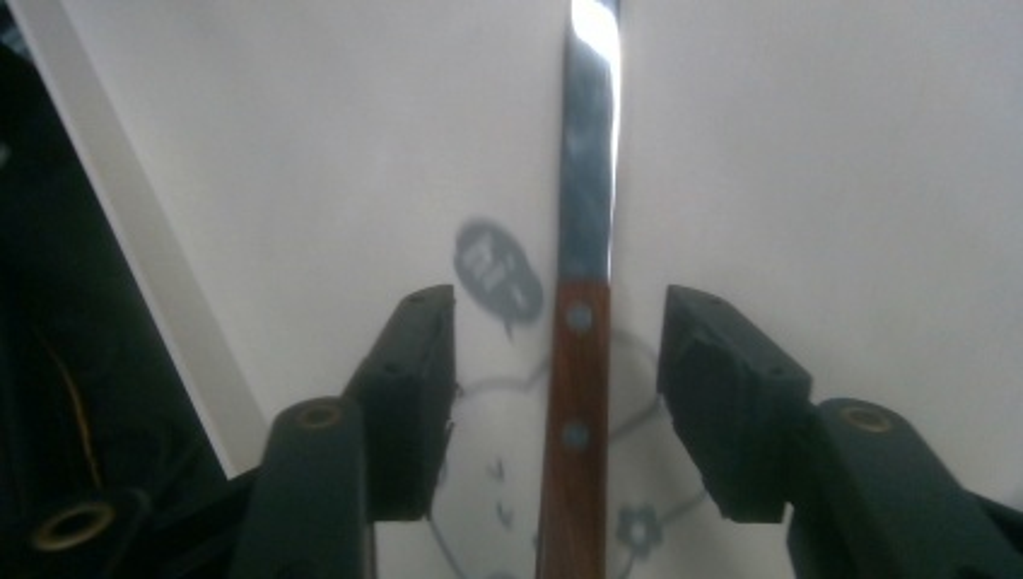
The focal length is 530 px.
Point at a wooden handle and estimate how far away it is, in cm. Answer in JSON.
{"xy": [573, 503], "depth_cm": 10.9}
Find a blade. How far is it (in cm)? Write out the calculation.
Position in the image: (587, 124)
Endpoints: (564, 138), (617, 141)
Size in the image = √((617 - 564)² + (141 - 138)²) = 53 px
Physical size ≈ 1.4 cm
Distance from the camera = focal length · physical size / size in the image = 530 · 1.4 / 53 = 14.0 cm
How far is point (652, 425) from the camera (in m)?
0.128
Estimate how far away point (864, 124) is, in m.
0.133
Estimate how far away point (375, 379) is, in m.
0.074
